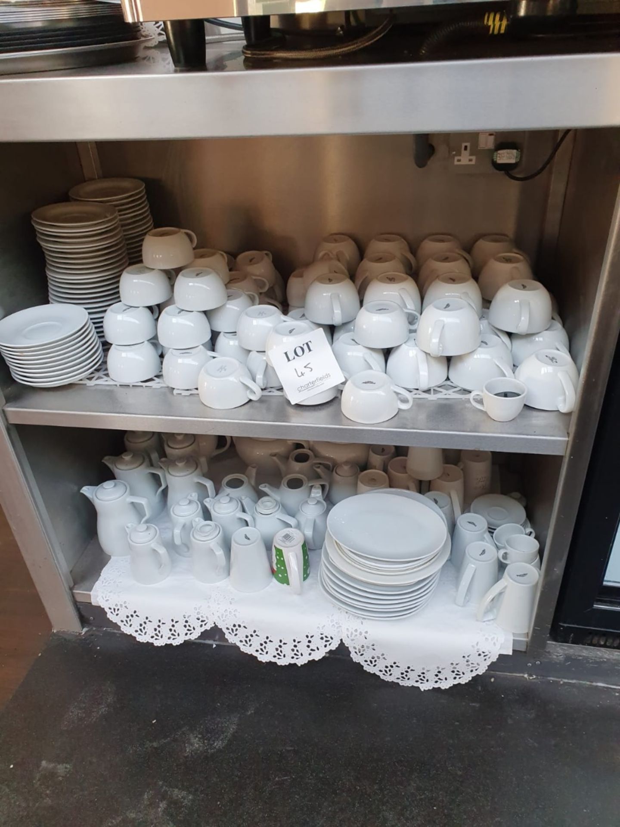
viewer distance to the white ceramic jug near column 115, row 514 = 1723 millimetres
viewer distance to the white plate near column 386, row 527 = 1626 millimetres
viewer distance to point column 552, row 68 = 1138 millimetres
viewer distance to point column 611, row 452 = 1391 millimetres
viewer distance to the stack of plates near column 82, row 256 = 1582 millimetres
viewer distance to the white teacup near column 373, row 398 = 1407 millimetres
